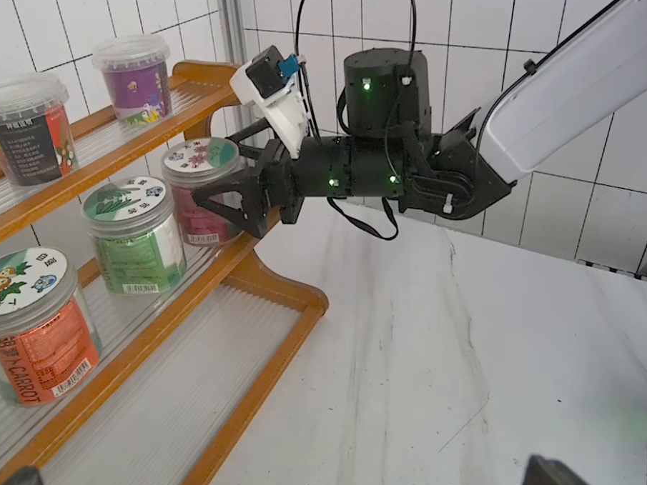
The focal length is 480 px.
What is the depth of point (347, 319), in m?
0.614
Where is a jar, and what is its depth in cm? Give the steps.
Location: (126, 212)
Endpoints: (94, 246), (178, 228)
Apparent size = √((178 − 94)² + (246 − 228)²) = 86 px
Physical size ≈ 7.2 cm
Depth = focal length × physical size ÷ apparent size = 480 × 7.2 ÷ 86 = 40.2 cm
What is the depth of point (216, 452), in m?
0.473
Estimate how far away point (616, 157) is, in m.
0.654
